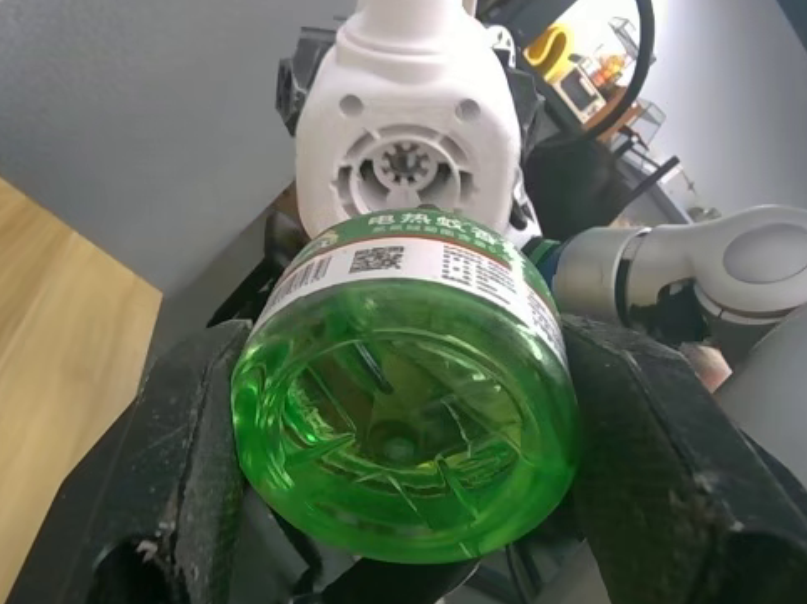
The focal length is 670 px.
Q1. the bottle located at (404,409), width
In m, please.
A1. That'd be about 0.041 metres.

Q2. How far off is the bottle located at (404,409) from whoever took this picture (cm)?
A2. I'd say 8.6 centimetres.

